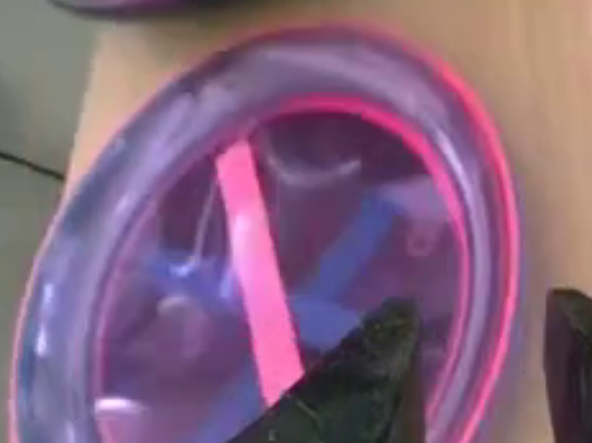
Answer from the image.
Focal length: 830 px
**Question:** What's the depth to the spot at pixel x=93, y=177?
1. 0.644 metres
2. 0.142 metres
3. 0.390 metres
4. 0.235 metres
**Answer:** 4.

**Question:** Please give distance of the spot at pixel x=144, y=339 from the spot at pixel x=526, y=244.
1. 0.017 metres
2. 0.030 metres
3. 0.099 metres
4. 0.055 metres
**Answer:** 3.

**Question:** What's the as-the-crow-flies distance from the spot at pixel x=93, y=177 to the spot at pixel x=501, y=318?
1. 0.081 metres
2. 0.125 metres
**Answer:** 2.

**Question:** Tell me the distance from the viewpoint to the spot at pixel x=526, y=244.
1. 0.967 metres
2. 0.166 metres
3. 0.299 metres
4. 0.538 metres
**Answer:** 2.

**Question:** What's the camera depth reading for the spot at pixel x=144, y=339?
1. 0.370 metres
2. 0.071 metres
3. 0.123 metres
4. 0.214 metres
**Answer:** 4.

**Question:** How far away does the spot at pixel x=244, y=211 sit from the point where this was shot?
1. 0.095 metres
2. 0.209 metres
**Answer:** 2.

